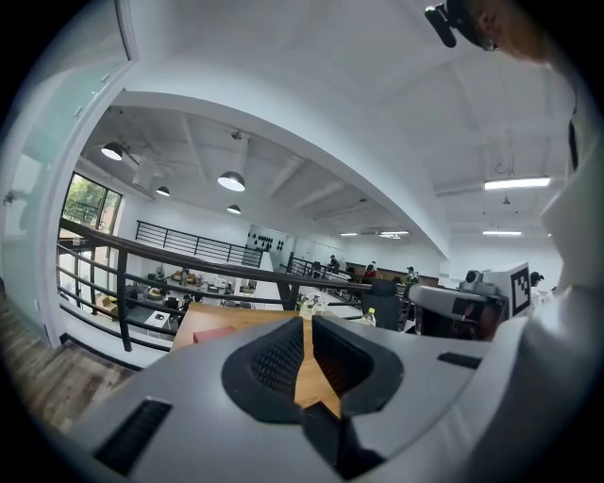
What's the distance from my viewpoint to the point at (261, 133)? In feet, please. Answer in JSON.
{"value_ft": 3.4}
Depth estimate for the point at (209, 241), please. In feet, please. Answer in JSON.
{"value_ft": 18.3}
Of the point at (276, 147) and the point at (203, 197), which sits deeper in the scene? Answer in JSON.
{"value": "point at (203, 197)"}
